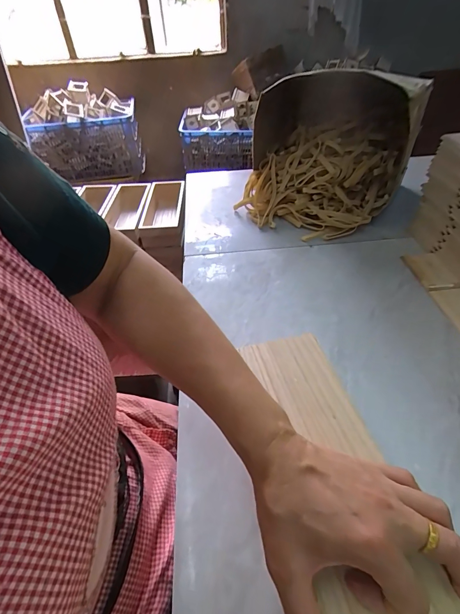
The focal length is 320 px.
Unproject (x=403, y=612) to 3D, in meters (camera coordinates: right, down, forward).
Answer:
(0.101, 0.178, 0.188)

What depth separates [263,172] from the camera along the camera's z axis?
735 mm

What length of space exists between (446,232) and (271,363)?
42.9 cm

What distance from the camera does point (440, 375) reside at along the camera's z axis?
41.3cm

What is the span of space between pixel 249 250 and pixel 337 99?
35.6cm

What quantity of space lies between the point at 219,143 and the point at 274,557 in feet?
6.573

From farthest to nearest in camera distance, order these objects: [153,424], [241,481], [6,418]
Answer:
1. [153,424]
2. [241,481]
3. [6,418]

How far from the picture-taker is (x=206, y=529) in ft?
0.985

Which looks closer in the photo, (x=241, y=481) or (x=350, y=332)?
(x=241, y=481)

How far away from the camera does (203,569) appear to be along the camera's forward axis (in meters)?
0.280

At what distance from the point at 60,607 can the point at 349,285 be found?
0.508m

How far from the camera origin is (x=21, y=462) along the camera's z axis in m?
0.137

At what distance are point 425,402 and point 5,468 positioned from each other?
1.365ft

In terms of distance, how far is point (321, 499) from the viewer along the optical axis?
211 mm

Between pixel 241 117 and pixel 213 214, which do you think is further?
pixel 241 117

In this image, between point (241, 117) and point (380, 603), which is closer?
point (380, 603)

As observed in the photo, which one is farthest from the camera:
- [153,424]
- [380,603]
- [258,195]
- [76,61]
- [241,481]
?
[76,61]

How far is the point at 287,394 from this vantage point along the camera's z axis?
328 mm

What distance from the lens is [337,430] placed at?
11.95 inches

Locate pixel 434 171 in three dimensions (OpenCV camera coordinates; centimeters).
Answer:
(36.3, -24.1, 57.1)

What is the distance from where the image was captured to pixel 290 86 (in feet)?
2.071

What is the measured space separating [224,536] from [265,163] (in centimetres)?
71.8

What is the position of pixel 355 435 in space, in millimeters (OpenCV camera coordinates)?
(116, 119, 298)
